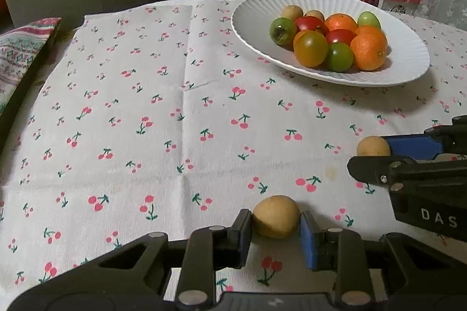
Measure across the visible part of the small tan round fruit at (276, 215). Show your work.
Physical size ≈ 2.4 cm
Edge pixels: (276, 195), (276, 238)
Size in pixels = 238 − 195 = 43 px
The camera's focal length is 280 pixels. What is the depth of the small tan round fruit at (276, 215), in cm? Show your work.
Depth = focal length × physical size ÷ size in pixels = 280 × 2.4 ÷ 43 = 15.6 cm
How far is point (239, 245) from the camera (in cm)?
10.4
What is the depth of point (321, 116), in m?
0.23
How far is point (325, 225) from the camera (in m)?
0.17
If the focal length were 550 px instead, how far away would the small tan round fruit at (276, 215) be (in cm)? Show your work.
Depth = focal length × physical size ÷ size in pixels = 550 × 2.4 ÷ 43 = 30.7 cm
